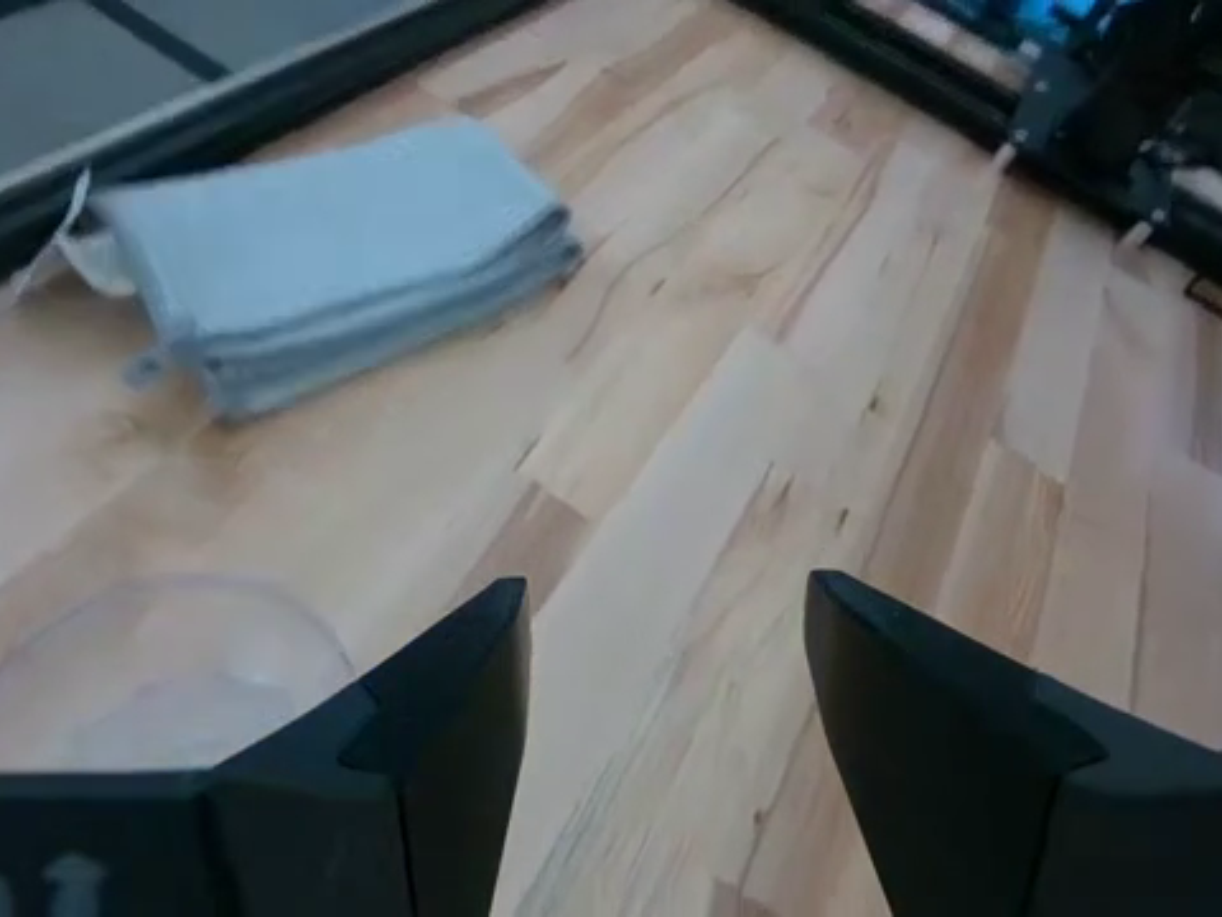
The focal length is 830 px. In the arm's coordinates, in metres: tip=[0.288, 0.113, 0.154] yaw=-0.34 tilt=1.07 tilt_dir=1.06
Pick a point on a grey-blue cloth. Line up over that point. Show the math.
Grey-blue cloth: pixel (311, 263)
Going straight down, the gripper lands at: (456, 891)
Gap right in the image ≈ -0.084 m
Gap up in the image ≈ 0.207 m
Image right, in the arm's axes = (cos(yaw), sin(yaw)) = (cos(-0.34), sin(-0.34)) = (0.943, -0.333)
Image up, in the arm's axes = (-sin(yaw), cos(yaw)) = (0.333, 0.943)
Move = gap right × image right + gap up × image up = -0.084 × (0.943, -0.333) + 0.207 × (0.333, 0.943) = (-0.010, 0.223) m
Goal = tip + move = (0.288, 0.113) + (-0.010, 0.223) = (0.278, 0.336) m
Length of the move = √((-0.010)² + 0.223²) = 0.223 m
Lined up before moving (within 0.02 m)? 0.223 ≥ 0.02, so no
